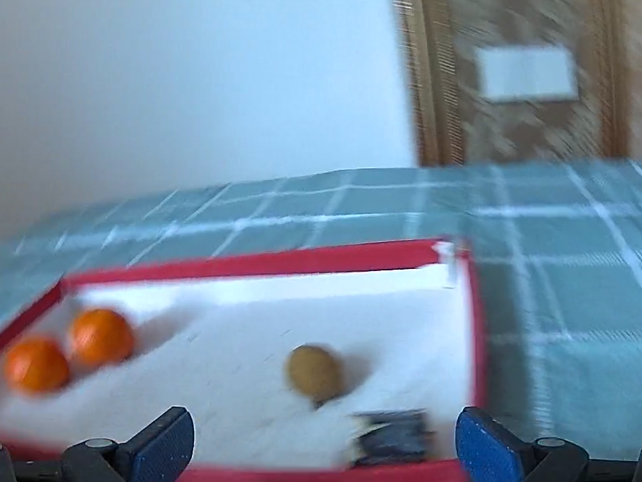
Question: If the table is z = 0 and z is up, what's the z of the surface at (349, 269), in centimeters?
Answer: Its height is 2.1 centimetres.

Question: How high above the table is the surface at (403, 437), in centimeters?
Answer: It's 3.5 centimetres up.

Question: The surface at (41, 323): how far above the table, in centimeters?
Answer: Its height is 1.5 centimetres.

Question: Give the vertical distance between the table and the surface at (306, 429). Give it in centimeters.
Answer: It's 0.0 centimetres up.

